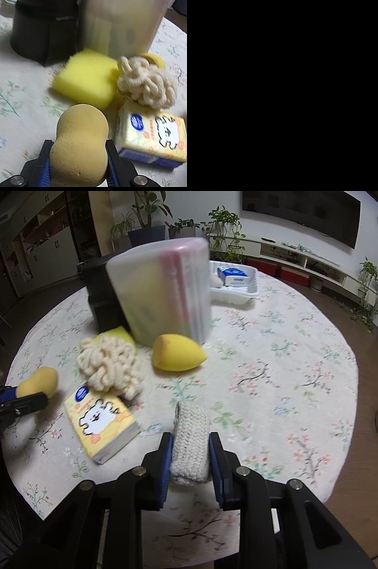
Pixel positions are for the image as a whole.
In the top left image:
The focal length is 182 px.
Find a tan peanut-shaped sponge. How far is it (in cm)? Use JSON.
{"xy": [80, 147], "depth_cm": 9.5}
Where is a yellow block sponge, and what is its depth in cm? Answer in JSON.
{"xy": [87, 81], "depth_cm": 17.4}
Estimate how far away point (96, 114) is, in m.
0.113
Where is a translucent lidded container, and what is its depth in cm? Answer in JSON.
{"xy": [120, 8], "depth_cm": 17.2}
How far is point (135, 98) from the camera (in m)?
0.158
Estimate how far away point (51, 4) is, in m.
0.167
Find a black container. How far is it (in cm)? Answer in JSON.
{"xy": [44, 11], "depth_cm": 17.2}
